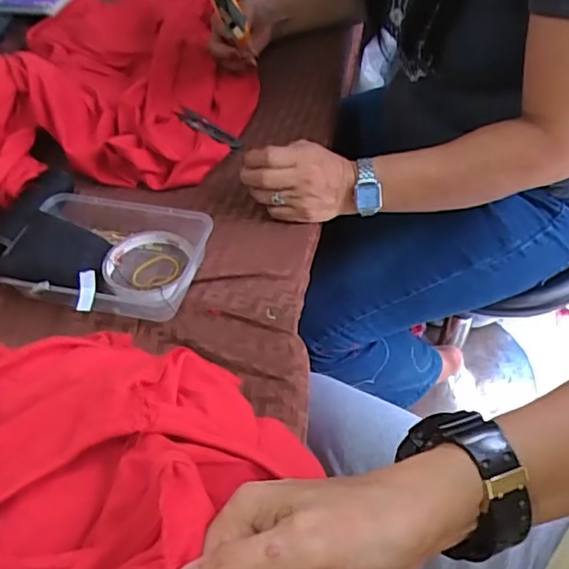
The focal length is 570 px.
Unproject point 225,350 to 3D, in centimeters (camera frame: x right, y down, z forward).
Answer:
(-5.0, 5.6, 47.9)

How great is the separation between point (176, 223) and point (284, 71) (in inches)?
13.53

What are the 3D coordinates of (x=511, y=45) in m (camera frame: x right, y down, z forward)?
(0.235, -0.247, 0.588)

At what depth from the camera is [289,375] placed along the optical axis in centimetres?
46.7

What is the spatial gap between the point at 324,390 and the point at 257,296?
0.506 ft

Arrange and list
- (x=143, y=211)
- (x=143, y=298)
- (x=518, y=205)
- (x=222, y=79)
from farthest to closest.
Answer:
(x=222, y=79) → (x=518, y=205) → (x=143, y=211) → (x=143, y=298)

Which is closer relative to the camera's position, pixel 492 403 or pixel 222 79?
pixel 222 79

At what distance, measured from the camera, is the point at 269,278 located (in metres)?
0.536

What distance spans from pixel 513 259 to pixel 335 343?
0.239 m

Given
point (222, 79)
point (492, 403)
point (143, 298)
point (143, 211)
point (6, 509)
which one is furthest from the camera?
point (492, 403)

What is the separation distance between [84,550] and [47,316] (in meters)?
0.261

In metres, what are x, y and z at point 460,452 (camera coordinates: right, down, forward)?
(0.083, 0.079, 0.269)

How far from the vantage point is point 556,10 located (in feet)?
1.627

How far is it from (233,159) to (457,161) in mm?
246

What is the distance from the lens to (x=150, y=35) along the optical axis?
0.765 metres

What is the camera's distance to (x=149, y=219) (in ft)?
1.849

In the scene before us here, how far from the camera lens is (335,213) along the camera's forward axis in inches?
23.57

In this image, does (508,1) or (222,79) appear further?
(222,79)

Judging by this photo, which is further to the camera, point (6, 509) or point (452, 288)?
point (452, 288)

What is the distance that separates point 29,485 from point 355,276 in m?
0.450

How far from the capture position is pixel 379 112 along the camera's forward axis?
0.884 meters

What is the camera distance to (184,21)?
755 mm

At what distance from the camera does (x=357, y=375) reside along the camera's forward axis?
0.802 metres
